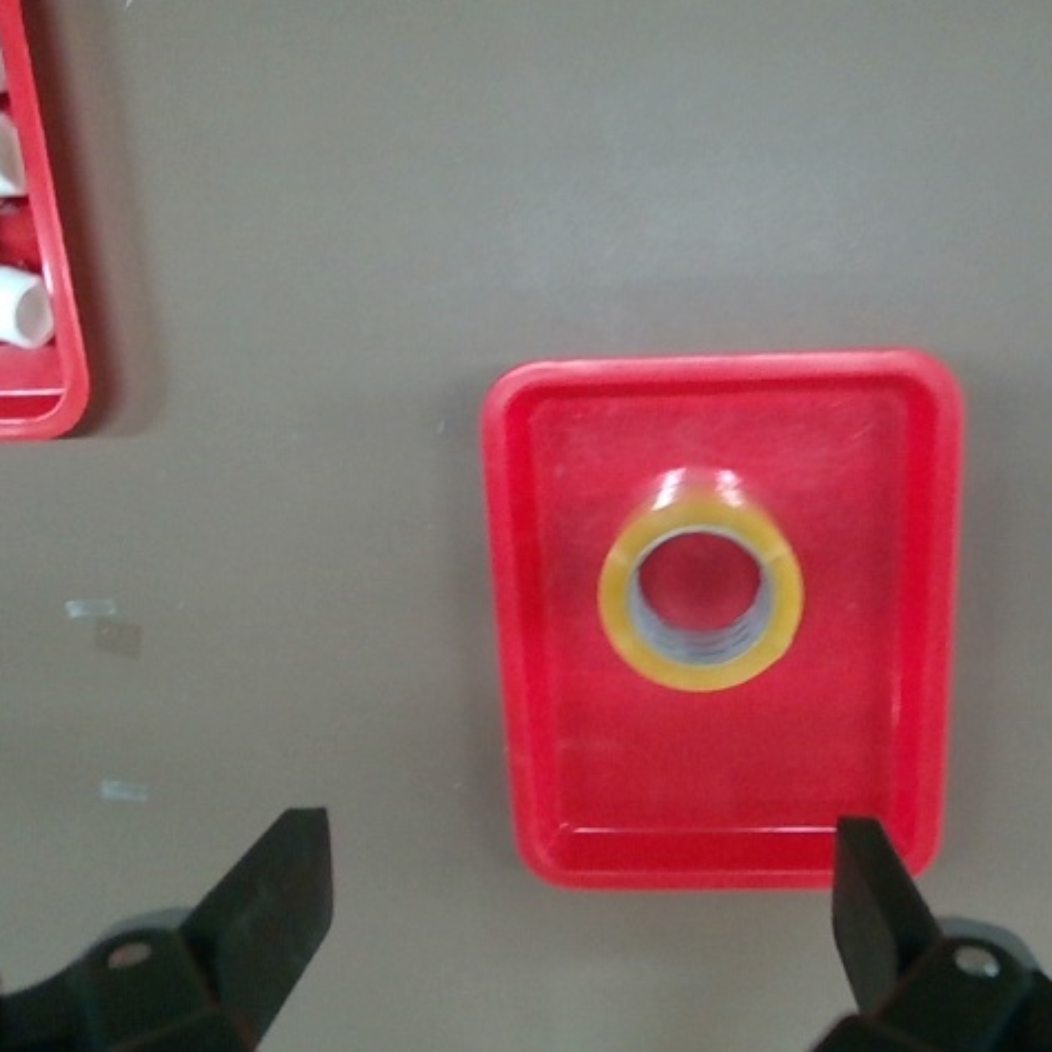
Q1. is the tray at (544, 722) over 20 cm wide
Write 1 for yes and 0 for no.
A1. 1

Q2. Quick one: depth of the tray at (544, 722)?
A2. About 54.3 cm from the camera.

Q3. Could you estimate how far the tape at (702, 604) is from the camera?
A3. Around 52.8 cm.

